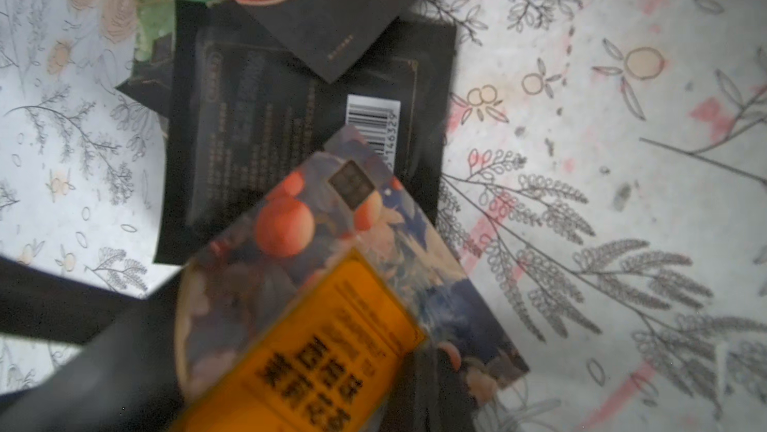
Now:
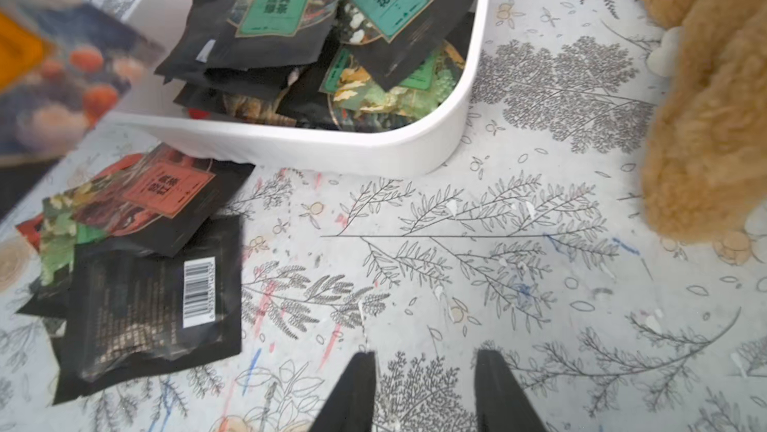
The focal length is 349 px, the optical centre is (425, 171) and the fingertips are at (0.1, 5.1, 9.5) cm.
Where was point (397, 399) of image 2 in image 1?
out of view
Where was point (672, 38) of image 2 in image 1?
out of view
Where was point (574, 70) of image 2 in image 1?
out of view
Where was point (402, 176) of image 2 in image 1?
out of view
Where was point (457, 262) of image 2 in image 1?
out of view
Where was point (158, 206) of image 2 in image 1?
out of view
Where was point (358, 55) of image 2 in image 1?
out of view
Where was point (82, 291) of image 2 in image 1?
[187, 93]
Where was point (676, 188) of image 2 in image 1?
out of view
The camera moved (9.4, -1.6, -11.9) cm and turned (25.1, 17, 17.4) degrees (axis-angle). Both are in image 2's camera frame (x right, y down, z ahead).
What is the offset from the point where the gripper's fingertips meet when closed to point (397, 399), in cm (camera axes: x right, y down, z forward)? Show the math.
Same point in image 1: out of view, so can't triangulate
Depth by eye ≈ 17.3 cm
Right of the camera ≈ -1.3 cm
Down from the camera ≈ 10.6 cm
Offset = (right, down, depth) − fingertips = (-1.3, 10.6, 17.3) − (0.1, 5.1, 9.5) = (-1.4, 5.5, 7.8) cm
Would closing now pinch that exact spot? no
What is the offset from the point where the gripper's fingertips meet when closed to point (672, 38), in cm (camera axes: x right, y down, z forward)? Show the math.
Same point in image 1: out of view, so can't triangulate
Depth by eye ≈ 22.3 cm
Right of the camera ≈ 15.9 cm
Down from the camera ≈ -7.9 cm
Offset = (right, down, depth) − fingertips = (15.9, -7.9, 22.3) − (0.1, 5.1, 9.5) = (15.8, -13.0, 12.8) cm
Would closing now pinch that exact spot? no
